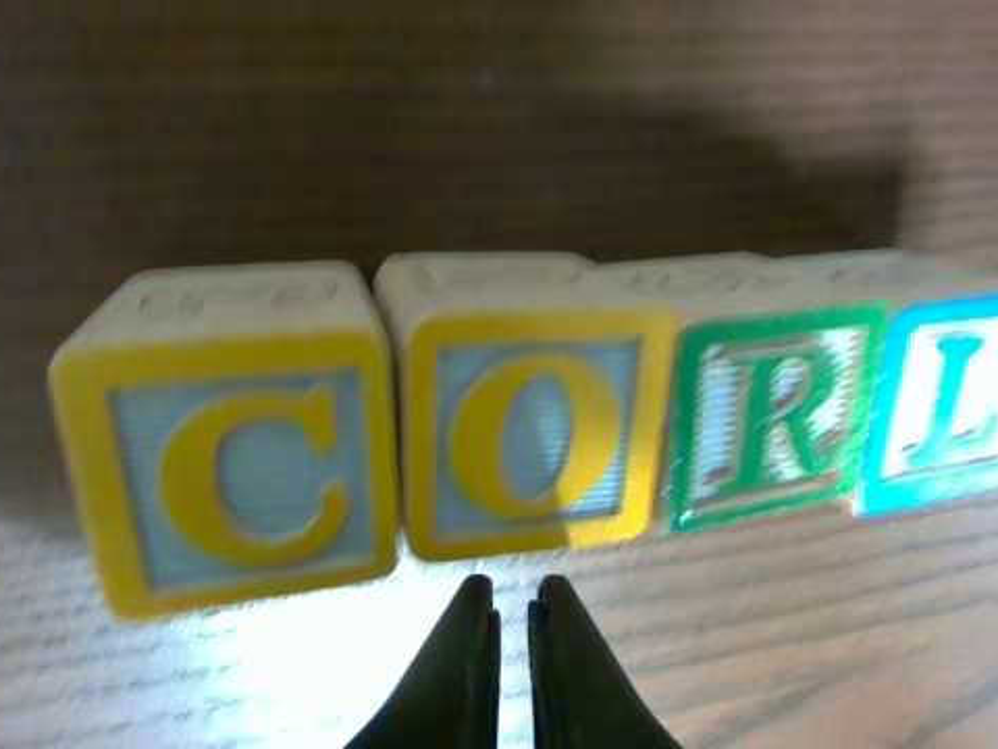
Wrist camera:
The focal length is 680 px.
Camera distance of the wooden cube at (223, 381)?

6.2 cm

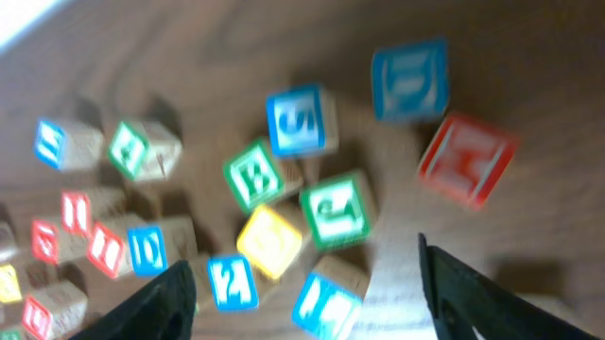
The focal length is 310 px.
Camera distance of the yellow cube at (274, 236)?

16.4 cm

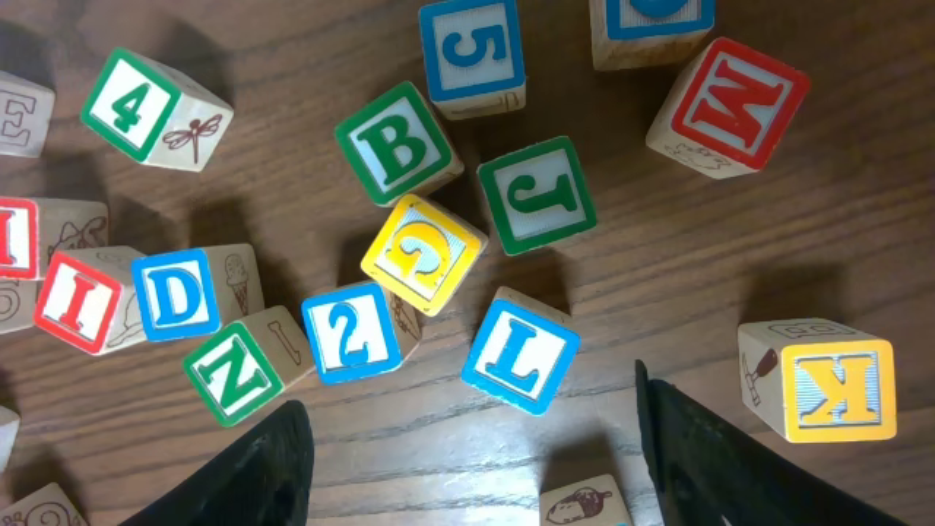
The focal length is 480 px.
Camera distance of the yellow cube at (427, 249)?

15.2 cm

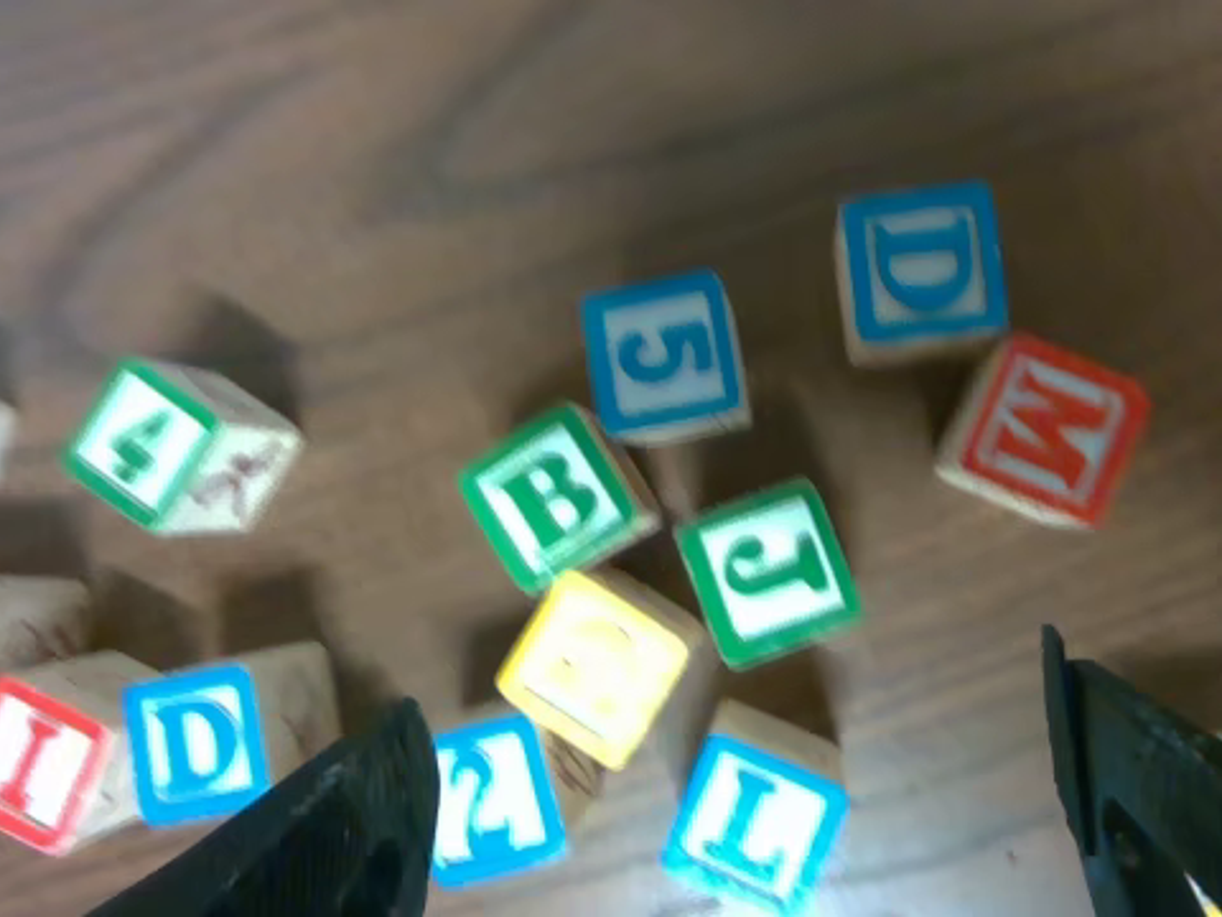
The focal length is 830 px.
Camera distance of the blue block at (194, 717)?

17.7 cm

